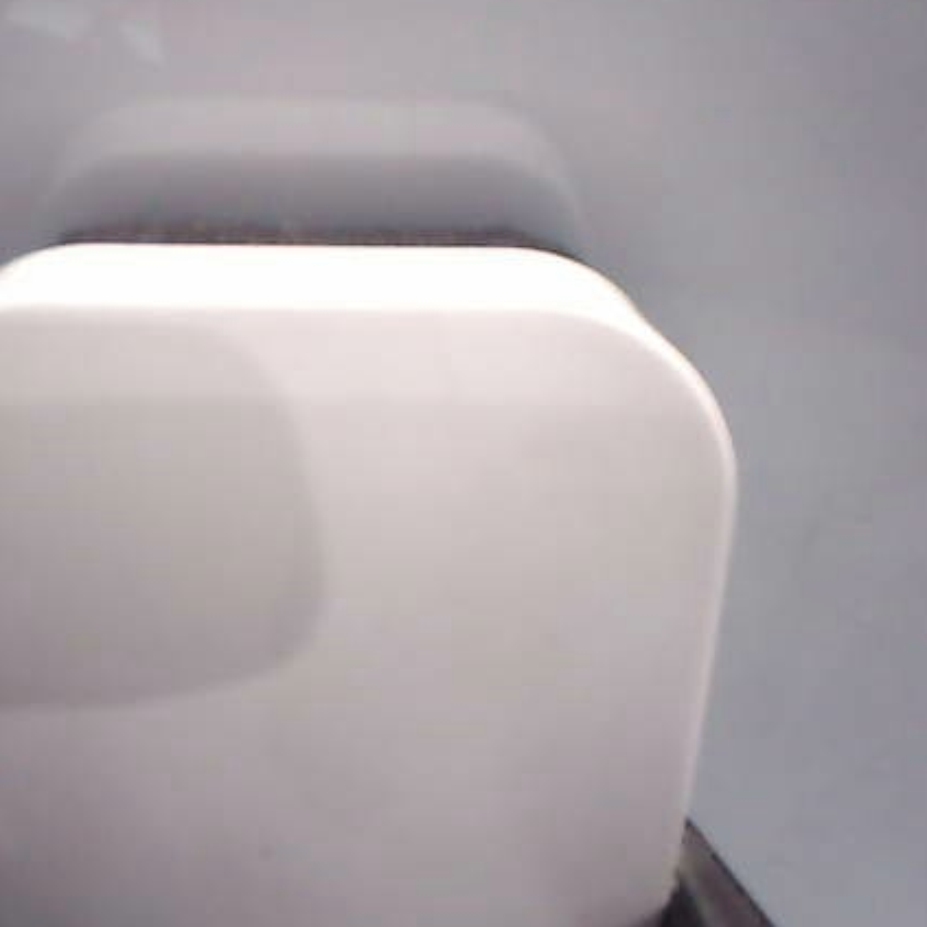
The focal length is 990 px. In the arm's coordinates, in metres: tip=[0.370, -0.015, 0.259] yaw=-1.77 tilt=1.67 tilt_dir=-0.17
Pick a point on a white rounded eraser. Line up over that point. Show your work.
White rounded eraser: at (294, 614)
Going straight down, the gripper lands at: (335, 825)
Error right in the picture ≈ -0.009 m
Error up in the picture ≈ -0.013 m, after correcting for the viewing angle (in raw pixels, the point is above the landing spot)
Picture right, in the arm's axes = (cos(yaw), sin(yaw)) = (cos(-1.77), sin(-1.77)) = (-0.198, -0.980)
Picture up, in the arm's axes = (-sin(yaw), cos(yaw)) = (0.980, -0.198)
Move = error right * picture right + error up * picture up = -0.009 * (-0.198, -0.980) + (-0.013) * (0.980, -0.198) = (-0.011, 0.011) m
Target = tip + move = (0.370, -0.015) + (-0.011, 0.011) = (0.359, -0.004) m
Distance to move = sqrt((-0.011)^2 + 0.011^2) = 0.016 m
Lined up before moving (within 0.02 m)? 0.016 < 0.02, so yes
